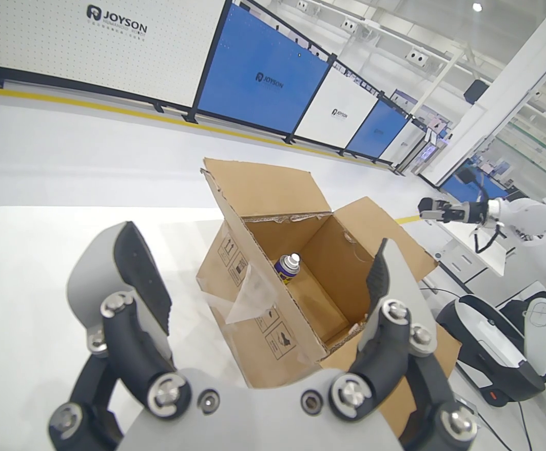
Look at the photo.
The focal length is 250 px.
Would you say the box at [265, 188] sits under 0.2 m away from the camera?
no
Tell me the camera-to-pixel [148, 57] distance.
1.88 m
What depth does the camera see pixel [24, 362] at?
0.26 m
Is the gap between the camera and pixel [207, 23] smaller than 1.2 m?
no
